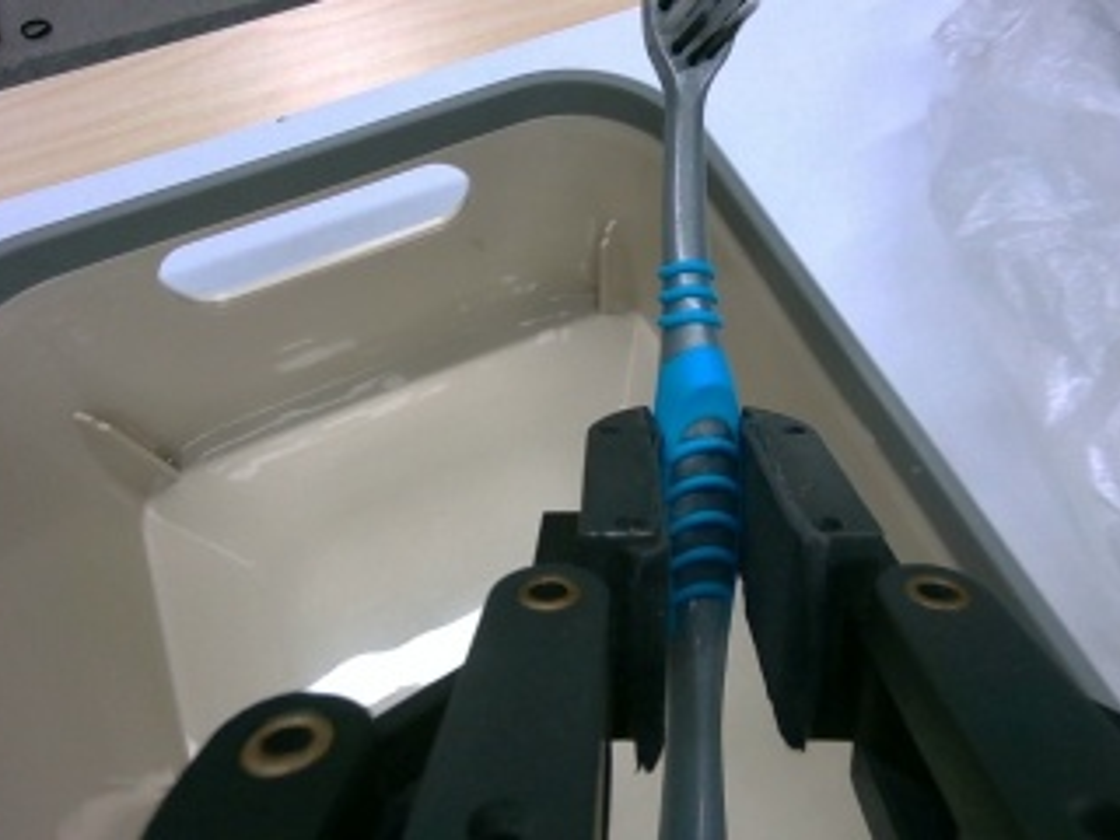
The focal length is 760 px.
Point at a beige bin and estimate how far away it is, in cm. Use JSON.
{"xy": [229, 481], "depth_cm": 23.8}
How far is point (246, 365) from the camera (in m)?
0.225
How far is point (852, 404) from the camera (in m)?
0.163
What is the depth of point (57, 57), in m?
1.301
